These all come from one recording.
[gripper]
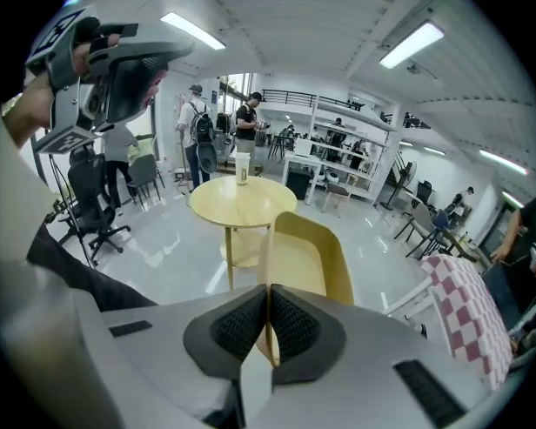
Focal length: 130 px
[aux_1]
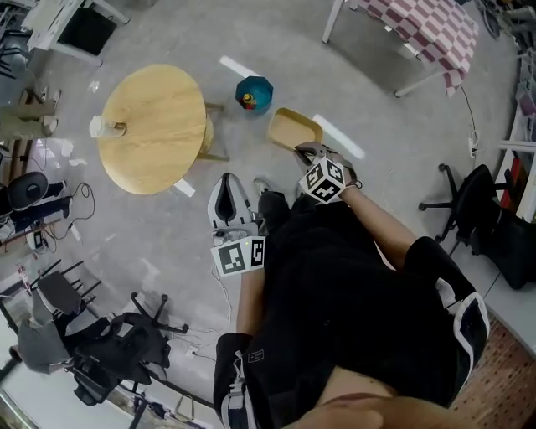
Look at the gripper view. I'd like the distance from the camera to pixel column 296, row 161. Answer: about 1.92 m
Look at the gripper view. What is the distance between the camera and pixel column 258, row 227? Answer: about 0.53 m
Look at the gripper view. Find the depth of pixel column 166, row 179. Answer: about 2.55 m
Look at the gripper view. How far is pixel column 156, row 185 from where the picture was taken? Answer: about 1.78 m
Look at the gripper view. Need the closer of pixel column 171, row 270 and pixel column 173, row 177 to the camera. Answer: pixel column 171, row 270
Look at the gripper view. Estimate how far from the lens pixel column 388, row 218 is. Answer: about 2.33 m
